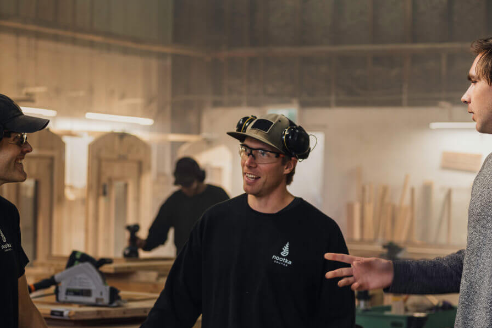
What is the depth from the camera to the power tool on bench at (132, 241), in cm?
561.7
